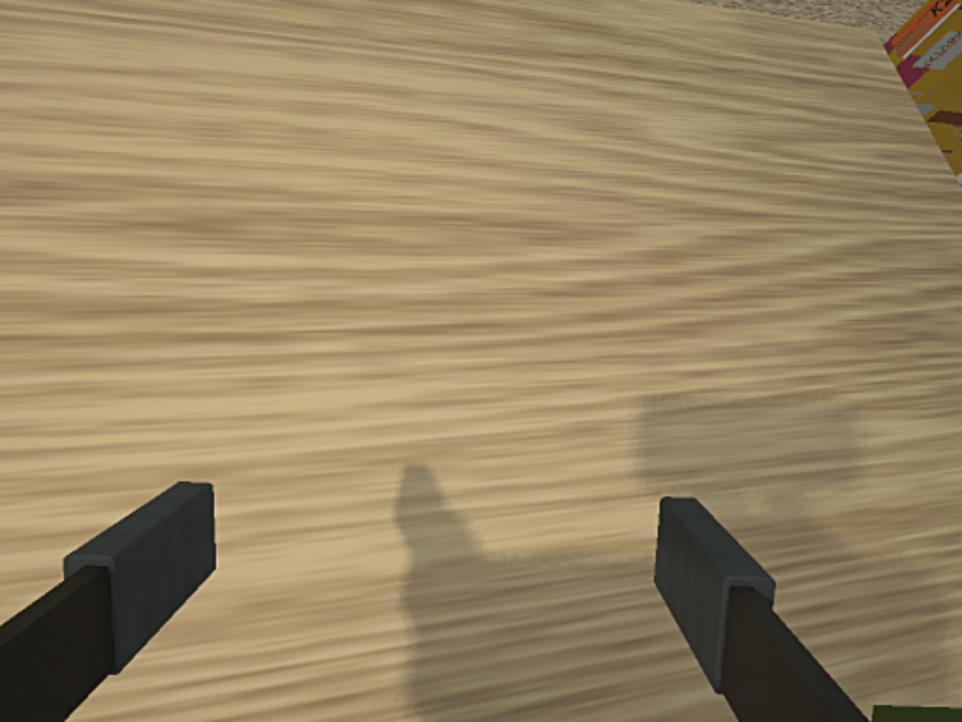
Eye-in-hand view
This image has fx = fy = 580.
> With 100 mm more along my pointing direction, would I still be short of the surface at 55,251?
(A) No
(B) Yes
(B) Yes
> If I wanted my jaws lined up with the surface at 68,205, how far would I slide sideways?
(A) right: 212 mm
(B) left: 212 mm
(B) left: 212 mm
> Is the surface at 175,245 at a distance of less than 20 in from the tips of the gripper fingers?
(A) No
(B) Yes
(B) Yes
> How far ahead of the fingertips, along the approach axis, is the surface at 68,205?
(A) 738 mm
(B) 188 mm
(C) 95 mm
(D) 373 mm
(B) 188 mm
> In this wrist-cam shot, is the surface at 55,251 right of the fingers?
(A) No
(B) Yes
(A) No
